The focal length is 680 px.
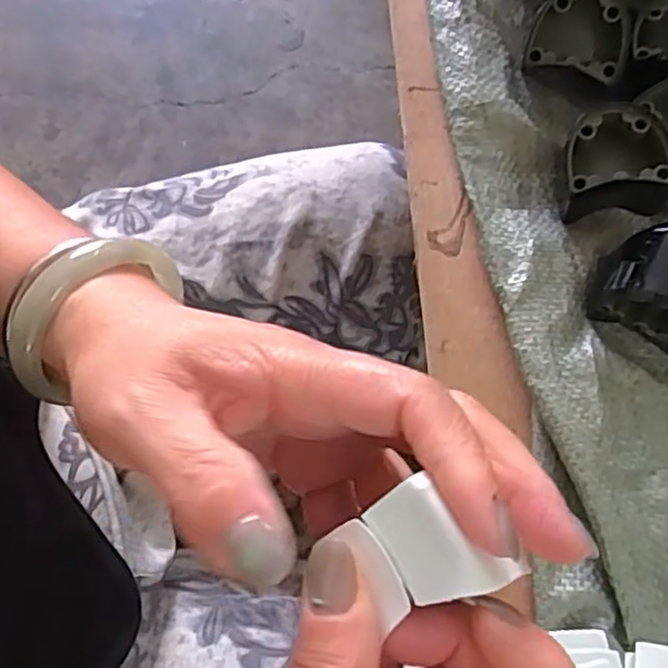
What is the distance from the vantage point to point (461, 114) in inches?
12.38

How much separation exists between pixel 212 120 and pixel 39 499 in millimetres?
955

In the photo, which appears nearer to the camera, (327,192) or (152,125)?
(327,192)

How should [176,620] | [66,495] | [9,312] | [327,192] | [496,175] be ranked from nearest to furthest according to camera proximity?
[9,312]
[496,175]
[66,495]
[176,620]
[327,192]

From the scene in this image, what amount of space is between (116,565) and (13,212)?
182mm

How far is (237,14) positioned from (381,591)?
1.25 m

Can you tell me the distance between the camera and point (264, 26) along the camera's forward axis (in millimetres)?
1217

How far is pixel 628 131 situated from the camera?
28.3cm

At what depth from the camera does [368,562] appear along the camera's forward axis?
176 millimetres

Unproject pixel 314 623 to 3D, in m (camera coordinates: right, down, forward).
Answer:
(-0.005, 0.072, 0.170)

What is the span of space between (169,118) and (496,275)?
1008mm

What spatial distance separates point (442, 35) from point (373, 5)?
3.276 feet

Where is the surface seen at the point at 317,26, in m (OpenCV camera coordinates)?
(-0.028, -0.547, 1.208)

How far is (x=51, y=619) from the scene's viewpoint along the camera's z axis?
0.32 metres

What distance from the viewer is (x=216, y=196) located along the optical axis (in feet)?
1.49

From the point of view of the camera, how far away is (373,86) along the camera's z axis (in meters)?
1.17

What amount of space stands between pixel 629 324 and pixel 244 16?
113.7 centimetres

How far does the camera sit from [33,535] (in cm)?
32.1

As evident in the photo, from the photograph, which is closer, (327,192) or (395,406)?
(395,406)

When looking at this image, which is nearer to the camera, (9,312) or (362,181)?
(9,312)

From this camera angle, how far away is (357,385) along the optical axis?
179 mm

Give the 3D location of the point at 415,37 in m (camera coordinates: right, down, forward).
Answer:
(0.042, -0.152, 0.343)

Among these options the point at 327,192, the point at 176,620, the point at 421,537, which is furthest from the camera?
the point at 327,192
